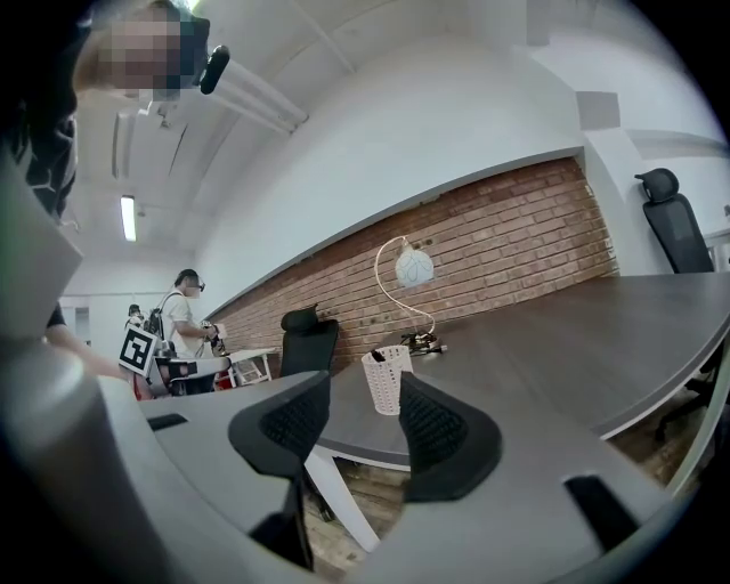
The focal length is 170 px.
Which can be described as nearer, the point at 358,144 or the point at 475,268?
the point at 475,268

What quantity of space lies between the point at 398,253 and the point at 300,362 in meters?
0.949

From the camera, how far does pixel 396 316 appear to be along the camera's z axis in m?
1.010

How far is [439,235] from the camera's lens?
2.908ft

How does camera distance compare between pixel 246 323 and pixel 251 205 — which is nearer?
pixel 251 205

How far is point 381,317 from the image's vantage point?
105.4 centimetres

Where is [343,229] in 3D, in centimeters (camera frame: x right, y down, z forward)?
(-12.9, -36.7, 103.1)

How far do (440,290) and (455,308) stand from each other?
0.413 ft

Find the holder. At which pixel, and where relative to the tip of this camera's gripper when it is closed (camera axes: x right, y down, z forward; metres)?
[386, 380], offset (0.042, 0.097, 0.155)

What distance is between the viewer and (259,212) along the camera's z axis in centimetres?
153.2

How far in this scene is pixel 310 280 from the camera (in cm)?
134.2

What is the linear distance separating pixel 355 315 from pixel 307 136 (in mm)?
1637

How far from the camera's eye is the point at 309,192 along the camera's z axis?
46.39 inches

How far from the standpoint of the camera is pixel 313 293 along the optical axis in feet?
4.374

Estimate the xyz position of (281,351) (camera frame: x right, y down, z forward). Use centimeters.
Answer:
(-83.0, 62.6, 156.2)

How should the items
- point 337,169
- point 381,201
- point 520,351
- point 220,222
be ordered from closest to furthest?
point 520,351, point 381,201, point 337,169, point 220,222

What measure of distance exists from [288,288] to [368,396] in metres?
1.360

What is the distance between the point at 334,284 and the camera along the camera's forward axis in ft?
4.028

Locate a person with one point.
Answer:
(184, 315)
